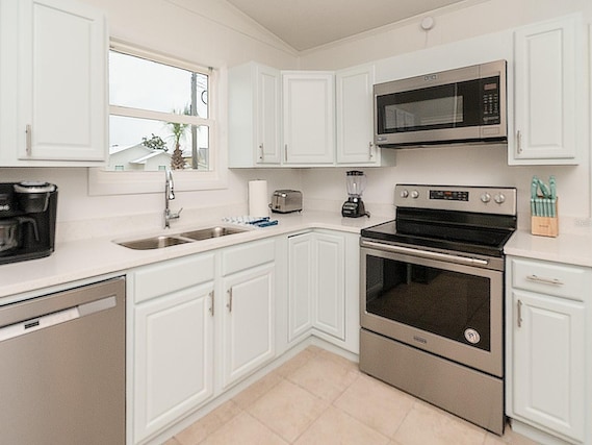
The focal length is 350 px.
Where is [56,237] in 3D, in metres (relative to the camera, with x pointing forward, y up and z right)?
(1.79, -0.08, -1.27)

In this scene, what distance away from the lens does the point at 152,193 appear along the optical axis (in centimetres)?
225

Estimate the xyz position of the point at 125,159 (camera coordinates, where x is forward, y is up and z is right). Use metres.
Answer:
(2.19, 0.40, -1.10)

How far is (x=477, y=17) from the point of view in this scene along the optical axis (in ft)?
7.90

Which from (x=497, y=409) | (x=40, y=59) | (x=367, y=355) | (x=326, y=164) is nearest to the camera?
(x=40, y=59)

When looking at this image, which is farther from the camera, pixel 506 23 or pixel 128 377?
pixel 506 23

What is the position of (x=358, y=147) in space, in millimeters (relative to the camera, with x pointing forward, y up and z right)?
(2637, 565, 468)

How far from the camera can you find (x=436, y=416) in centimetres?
193

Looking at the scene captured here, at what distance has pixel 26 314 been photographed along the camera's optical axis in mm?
1166

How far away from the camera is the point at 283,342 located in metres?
2.35

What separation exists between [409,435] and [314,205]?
2.04m

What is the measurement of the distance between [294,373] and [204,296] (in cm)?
93

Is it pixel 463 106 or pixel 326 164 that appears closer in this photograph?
pixel 463 106

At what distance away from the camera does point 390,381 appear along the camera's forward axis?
2169 millimetres

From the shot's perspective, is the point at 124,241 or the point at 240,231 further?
the point at 240,231

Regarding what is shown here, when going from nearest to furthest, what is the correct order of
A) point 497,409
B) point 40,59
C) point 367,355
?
point 40,59 < point 497,409 < point 367,355

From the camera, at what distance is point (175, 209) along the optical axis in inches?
94.3

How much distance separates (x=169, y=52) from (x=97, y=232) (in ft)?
4.16

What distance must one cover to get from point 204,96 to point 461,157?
1.95m

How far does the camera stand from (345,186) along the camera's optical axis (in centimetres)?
313

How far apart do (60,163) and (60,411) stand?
1.03 meters

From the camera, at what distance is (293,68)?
3.37 meters

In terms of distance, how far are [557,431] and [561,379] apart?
0.25 m
